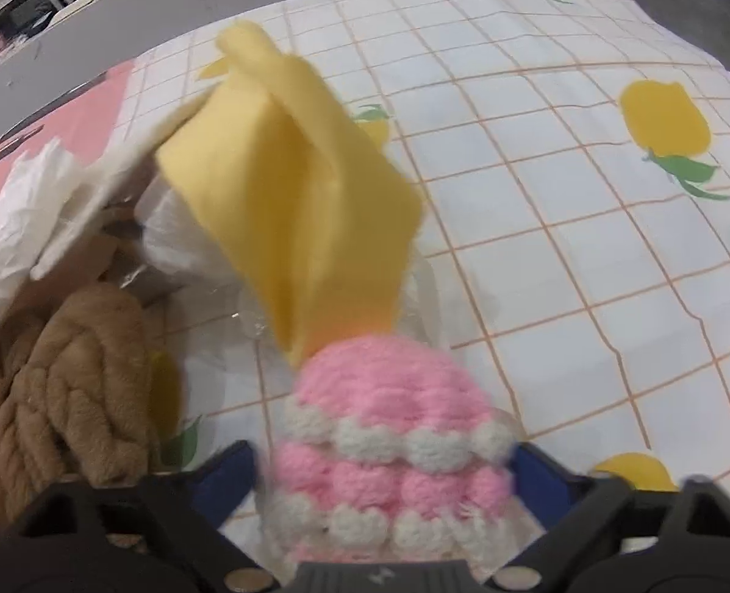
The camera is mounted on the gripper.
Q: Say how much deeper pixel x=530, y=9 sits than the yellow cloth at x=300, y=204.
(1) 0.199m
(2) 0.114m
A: 1
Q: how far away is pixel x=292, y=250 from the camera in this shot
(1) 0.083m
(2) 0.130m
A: 2
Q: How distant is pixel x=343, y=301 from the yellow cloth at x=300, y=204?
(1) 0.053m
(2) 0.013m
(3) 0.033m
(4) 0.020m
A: 3
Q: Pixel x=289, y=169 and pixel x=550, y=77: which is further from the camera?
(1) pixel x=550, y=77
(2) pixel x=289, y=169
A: 1
